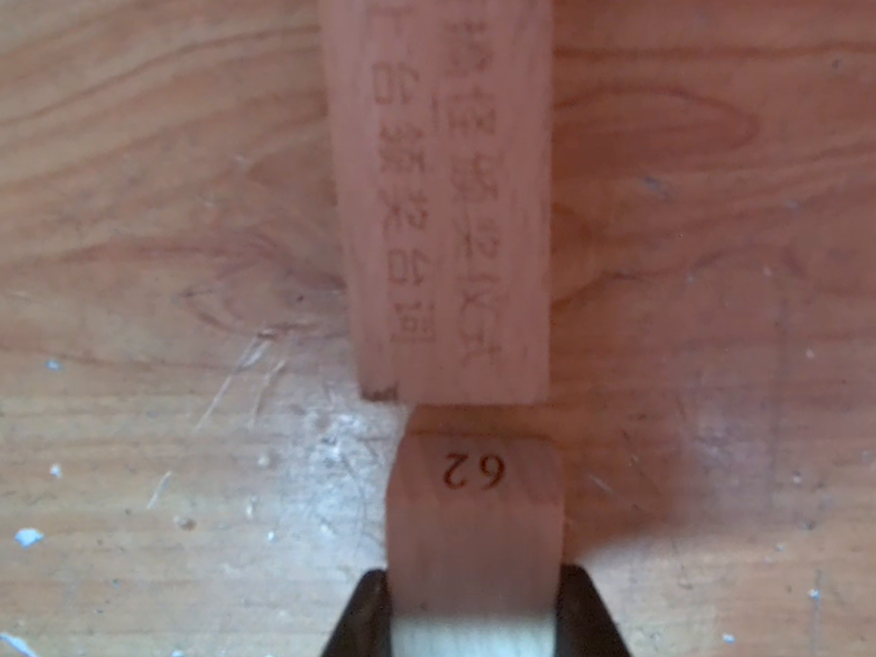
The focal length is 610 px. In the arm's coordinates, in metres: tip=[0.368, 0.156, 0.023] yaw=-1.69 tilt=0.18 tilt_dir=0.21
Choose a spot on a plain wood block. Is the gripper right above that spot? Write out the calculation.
Plain wood block: pixel (478, 525)
Where the gripper would land: (481, 603)
Gap right in the image ≈ -0.001 m
Gap up in the image ≈ 0.021 m
Image right, in the arm's axes = (cos(yaw), sin(yaw)) = (cos(-1.69), sin(-1.69)) = (-0.119, -0.993)
Image up, in the arm's axes = (-sin(yaw), cos(yaw)) = (0.993, -0.119)
Move = gap right × image right + gap up × image up = -0.001 × (-0.119, -0.993) + 0.021 × (0.993, -0.119) = (0.021, -0.002) m
Goal = tip + move = (0.368, 0.156) + (0.021, -0.002) = (0.389, 0.154) m
Distance to move = √(0.021² + (-0.002)²) = 0.021 m
Lined up (within 0.02 m)? 0.021 ≥ 0.02, so no
